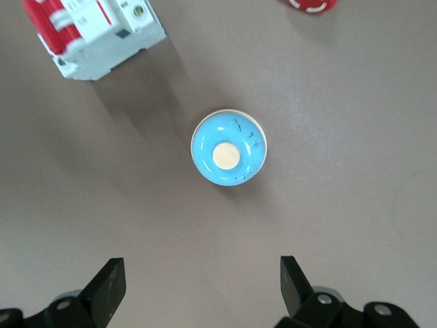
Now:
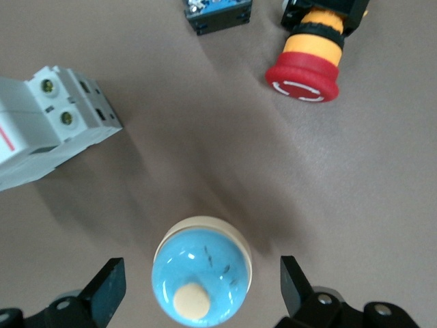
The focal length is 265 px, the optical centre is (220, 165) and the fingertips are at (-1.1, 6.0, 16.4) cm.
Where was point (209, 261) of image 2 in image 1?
[239, 127]
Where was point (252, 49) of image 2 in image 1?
out of view
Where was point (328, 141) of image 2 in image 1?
[326, 48]
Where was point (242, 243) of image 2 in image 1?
[260, 127]
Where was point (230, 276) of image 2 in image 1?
[253, 140]
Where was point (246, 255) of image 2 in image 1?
[263, 134]
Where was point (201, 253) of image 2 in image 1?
[232, 122]
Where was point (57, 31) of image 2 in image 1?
out of view
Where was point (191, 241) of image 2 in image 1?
[225, 117]
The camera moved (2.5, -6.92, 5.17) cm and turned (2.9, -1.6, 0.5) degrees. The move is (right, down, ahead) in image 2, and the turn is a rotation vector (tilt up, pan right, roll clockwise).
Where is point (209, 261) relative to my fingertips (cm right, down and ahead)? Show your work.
Match in image 1: (239, 127)
Lens distortion: small
Without the rotation = (239, 127) rotated by (-2.9, 1.6, -0.5) degrees = (246, 140)
Disparity in y = 140 - 261 = -121 px
Pixels from centre = 140 - 165 = -25 px
Depth = (focal length * move down - pixels from centre * move ahead) / disparity = (265 * (-6.92) - (-25) * 5.17) / (-121) = (-1833.8 - (-129.25)) / (-121) = -1704.55 / (-121) = 14.1 cm
Right of the camera = (x - centre x) * depth / focal length = (209 - 220) * 14.1 / 265 = -0.6 cm
Down from the camera = (y - centre y) * depth / focal length = (261 - 165) * 14.1 / 265 = 5.1 cm
From the fingertips = (right, down, depth) - fingertips = (-0.6, 5.1, 14.1) - (-1.1, 6.0, 16.4) = (0.5, -0.9, -2.3) cm
If I closed now, would that point be between the fingertips? maybe
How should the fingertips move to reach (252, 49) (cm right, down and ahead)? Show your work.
Match in image 1: out of view, so can't triangulate
Estimated depth: about 15.4 cm
Right of the camera = (x - centre x) * depth / focal length = (252 - 220) * 15.4 / 265 = 1.9 cm
Down from the camera = (y - centre y) * depth / focal length = (49 - 165) * 15.4 / 265 = -6.7 cm
From the fingertips = (right, down, depth) - fingertips = (1.9, -6.7, 15.4) - (-1.1, 6.0, 16.4) = (3.0, -12.7, -1.0) cm
If I closed now, would that point be between the fingertips? no
